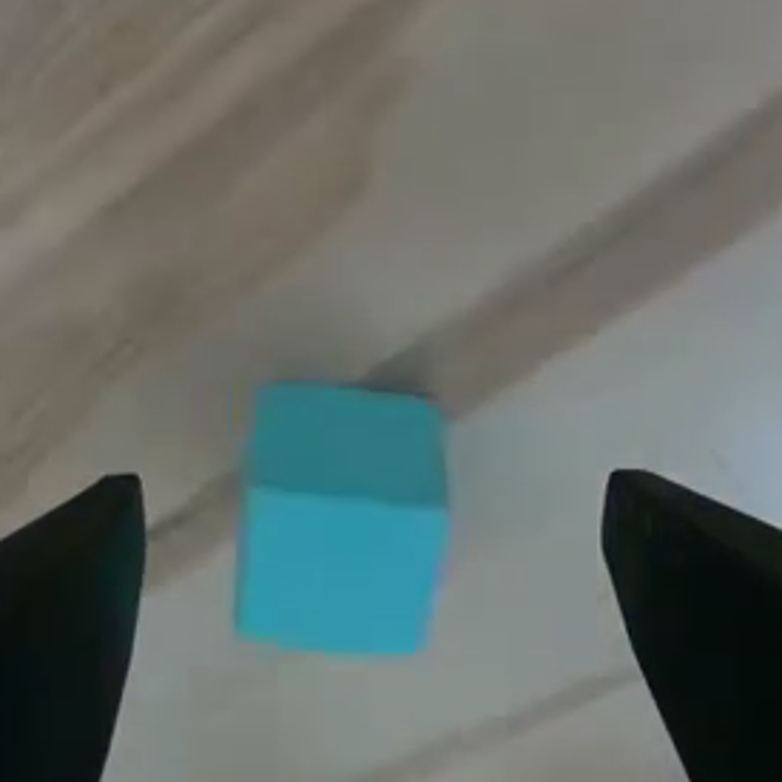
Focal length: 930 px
Depth of the blue block from the viewer?
A) 1.9 centimetres
B) 13.5 centimetres
C) 7.0 centimetres
D) 3.7 centimetres
B) 13.5 centimetres
Jaw opening for the blue block?
A) 3.0 centimetres
B) 5.3 centimetres
C) 9.2 centimetres
D) 16.2 centimetres
A) 3.0 centimetres
